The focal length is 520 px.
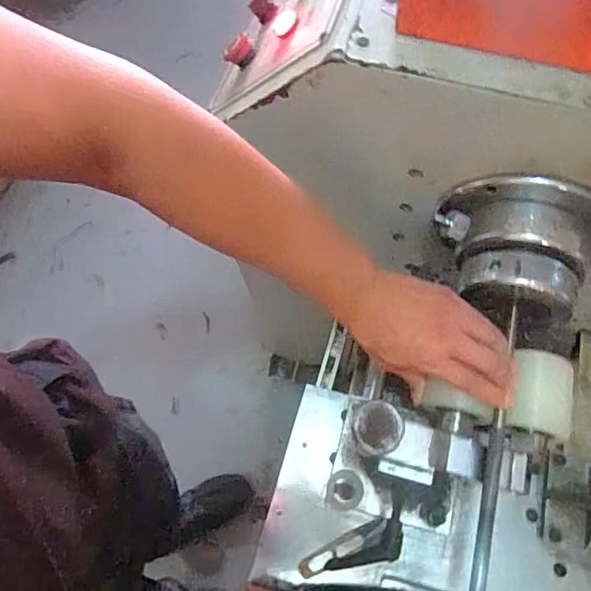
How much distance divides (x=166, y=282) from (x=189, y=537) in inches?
27.10

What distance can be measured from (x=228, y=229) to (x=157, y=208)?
52 millimetres

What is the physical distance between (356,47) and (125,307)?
4.314ft

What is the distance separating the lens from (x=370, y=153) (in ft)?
1.668

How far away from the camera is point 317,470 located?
2.026 feet

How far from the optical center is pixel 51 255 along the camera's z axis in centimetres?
161.0

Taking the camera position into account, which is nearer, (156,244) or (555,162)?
(555,162)

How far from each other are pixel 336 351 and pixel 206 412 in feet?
2.426

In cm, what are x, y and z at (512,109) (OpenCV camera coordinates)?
(17.9, -15.4, 39.8)

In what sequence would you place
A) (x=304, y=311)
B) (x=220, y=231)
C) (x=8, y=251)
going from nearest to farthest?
(x=220, y=231)
(x=304, y=311)
(x=8, y=251)

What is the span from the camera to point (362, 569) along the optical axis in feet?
1.937

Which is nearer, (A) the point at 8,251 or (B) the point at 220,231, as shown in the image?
(B) the point at 220,231

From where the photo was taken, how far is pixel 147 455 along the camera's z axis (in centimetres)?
63.7

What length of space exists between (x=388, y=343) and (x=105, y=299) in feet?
4.263

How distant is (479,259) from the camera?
0.497 m

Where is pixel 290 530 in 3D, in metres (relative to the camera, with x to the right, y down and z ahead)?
(-0.003, 0.257, 0.606)

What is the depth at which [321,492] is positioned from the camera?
611mm

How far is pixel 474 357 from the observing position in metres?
0.451

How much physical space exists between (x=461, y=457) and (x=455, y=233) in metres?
0.215

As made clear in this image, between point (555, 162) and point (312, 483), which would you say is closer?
point (555, 162)

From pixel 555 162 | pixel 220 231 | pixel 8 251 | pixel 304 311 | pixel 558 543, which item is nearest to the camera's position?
pixel 220 231

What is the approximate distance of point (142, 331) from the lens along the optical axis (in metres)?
1.552

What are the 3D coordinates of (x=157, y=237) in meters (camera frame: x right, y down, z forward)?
(-0.420, -0.184, 1.623)
